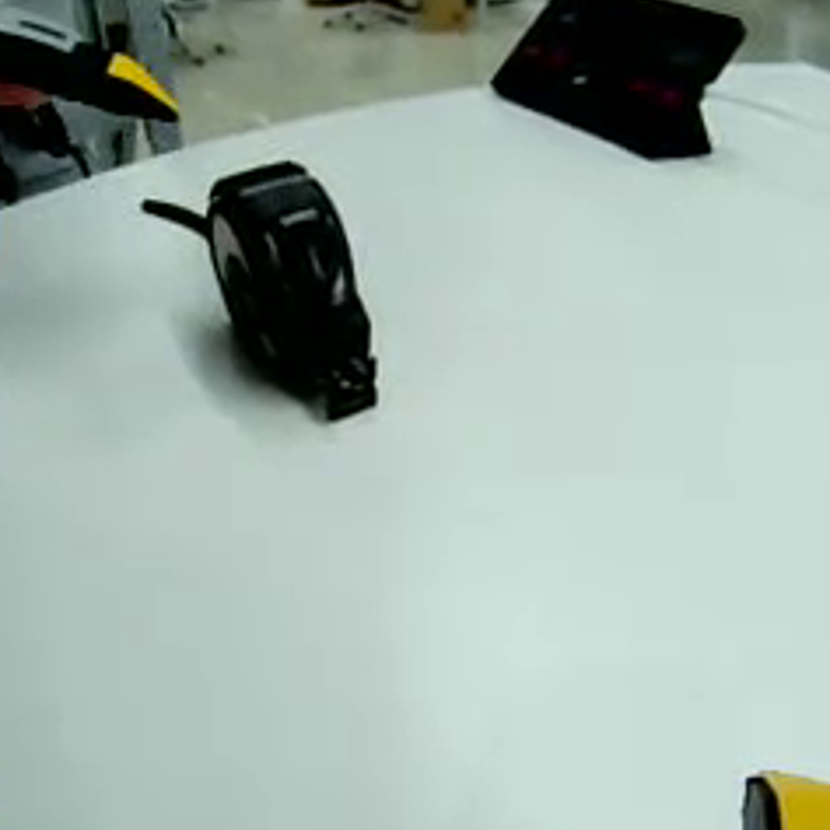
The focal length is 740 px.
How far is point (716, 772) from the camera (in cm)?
17.6
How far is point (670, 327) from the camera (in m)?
0.335
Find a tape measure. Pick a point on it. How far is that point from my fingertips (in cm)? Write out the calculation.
Where the fingertips would meet: at (377, 751), depth ≈ 12.5 cm
Tape measure: at (295, 281), depth ≈ 29.6 cm
Forward = object depth - fingertip depth = 29.6 - 12.5 = 17.1 cm
Right of the fingertips ≈ -2.8 cm
Down from the fingertips ≈ -11.5 cm
Straight-line distance = sqrt(forward^2 + right^2 + down^2) = sqrt(17.1^2 + (-2.8)^2 + (-11.5)^2) = 20.8 cm
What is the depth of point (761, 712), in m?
0.188
